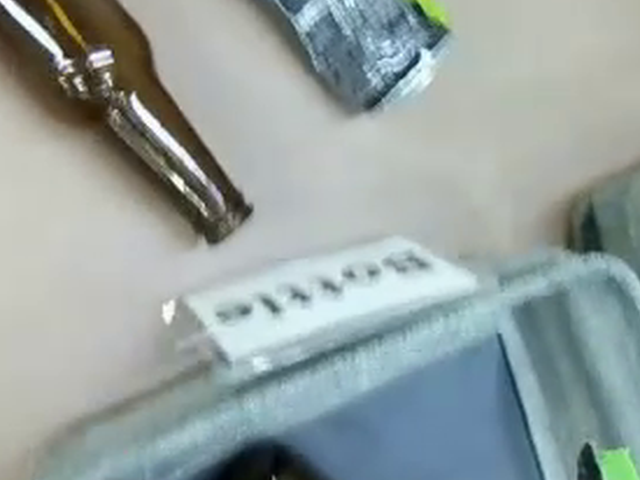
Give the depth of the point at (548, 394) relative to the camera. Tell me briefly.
Roughly 434 millimetres.

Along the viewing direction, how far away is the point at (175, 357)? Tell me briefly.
Around 370 millimetres.

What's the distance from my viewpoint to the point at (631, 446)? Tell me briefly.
Roughly 400 millimetres from the viewpoint.

